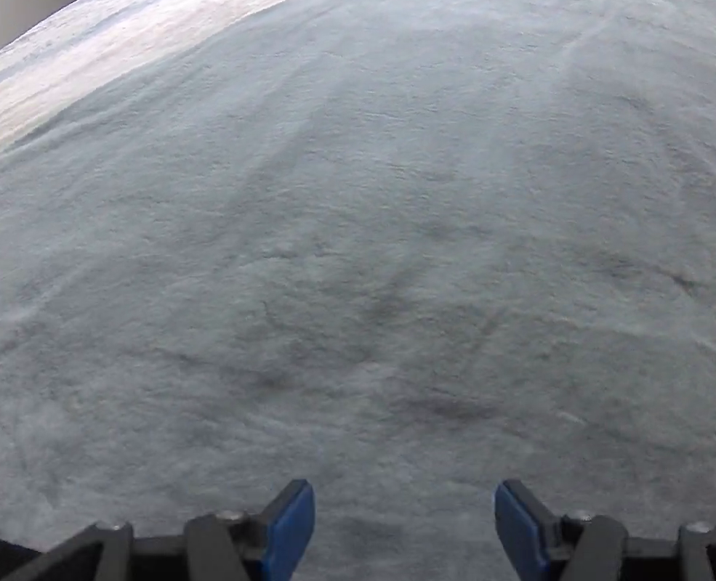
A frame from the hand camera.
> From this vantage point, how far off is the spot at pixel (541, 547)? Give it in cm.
9.8 cm
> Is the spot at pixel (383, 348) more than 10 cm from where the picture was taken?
Yes
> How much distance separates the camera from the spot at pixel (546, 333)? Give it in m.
0.260 m
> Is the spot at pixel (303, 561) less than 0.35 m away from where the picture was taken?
Yes
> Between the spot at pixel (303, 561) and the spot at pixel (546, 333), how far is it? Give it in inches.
6.2 in
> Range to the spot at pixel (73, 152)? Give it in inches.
18.3 in
